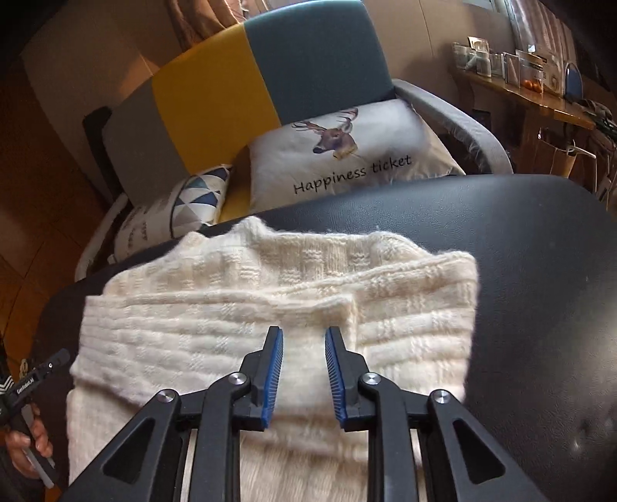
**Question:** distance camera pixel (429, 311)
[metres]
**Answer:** 0.135 m or so.

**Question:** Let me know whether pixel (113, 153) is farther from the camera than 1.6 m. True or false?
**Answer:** false

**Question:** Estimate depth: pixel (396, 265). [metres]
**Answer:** Approximately 0.156 m.

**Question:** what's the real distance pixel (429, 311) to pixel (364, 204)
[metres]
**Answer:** 0.149 m

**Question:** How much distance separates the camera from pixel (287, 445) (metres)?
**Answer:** About 0.120 m from the camera.

